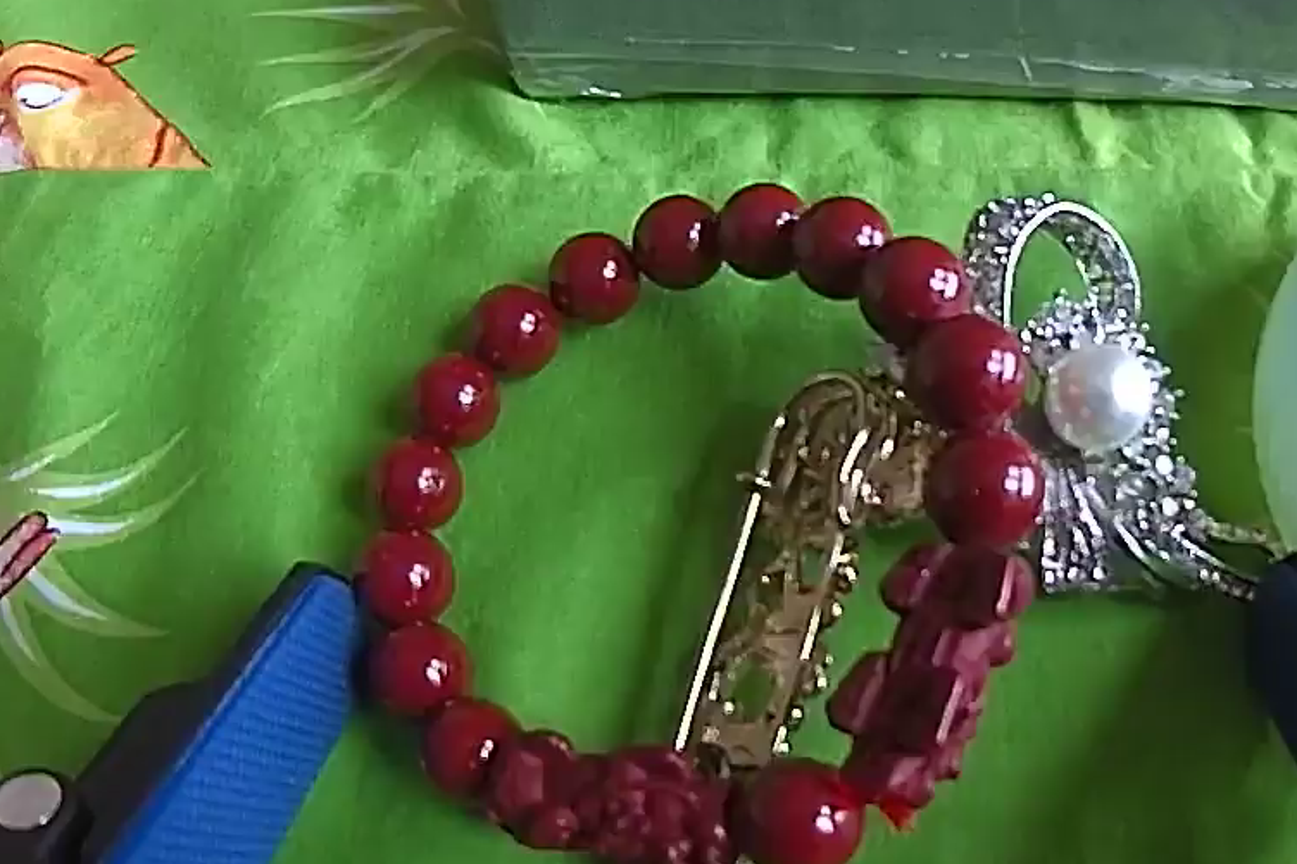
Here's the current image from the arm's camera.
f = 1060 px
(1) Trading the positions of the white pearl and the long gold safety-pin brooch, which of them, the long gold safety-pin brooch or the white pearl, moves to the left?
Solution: the white pearl
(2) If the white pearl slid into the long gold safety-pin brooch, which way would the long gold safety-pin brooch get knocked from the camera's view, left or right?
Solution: left
